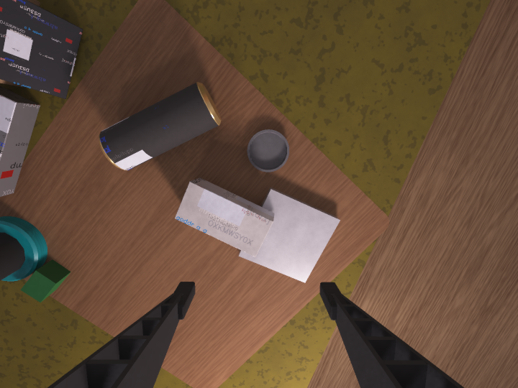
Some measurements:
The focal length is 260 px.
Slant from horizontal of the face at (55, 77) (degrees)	48
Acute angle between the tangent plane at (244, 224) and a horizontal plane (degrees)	8
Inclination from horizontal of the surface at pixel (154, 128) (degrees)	1
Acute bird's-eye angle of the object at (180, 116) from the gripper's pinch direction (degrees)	26
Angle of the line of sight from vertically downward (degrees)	14
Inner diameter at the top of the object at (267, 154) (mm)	49
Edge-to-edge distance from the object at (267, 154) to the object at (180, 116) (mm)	43
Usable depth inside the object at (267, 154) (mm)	7
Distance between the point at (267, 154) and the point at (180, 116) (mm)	121
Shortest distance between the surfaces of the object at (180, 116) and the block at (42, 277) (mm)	187
